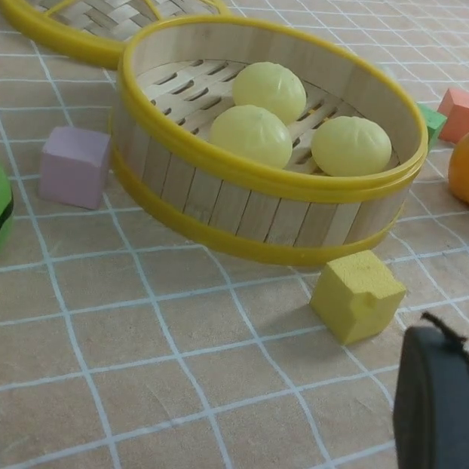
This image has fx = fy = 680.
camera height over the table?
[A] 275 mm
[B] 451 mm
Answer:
A
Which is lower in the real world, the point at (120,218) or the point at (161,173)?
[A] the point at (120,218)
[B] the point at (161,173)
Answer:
A
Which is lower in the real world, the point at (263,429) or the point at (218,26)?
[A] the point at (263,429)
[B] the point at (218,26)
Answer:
A
